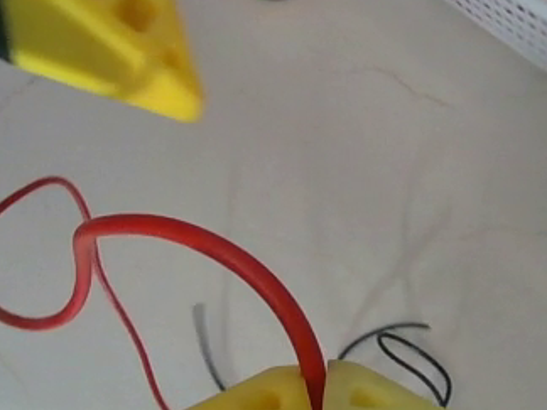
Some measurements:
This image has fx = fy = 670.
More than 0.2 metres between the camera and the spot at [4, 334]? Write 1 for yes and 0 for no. 1
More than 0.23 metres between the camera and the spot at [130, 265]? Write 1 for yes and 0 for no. 1
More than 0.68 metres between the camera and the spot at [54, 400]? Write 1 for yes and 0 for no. 0
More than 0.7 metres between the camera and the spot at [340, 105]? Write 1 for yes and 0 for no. 0
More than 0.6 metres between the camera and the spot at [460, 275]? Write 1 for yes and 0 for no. 0
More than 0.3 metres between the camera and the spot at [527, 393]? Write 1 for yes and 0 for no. 1
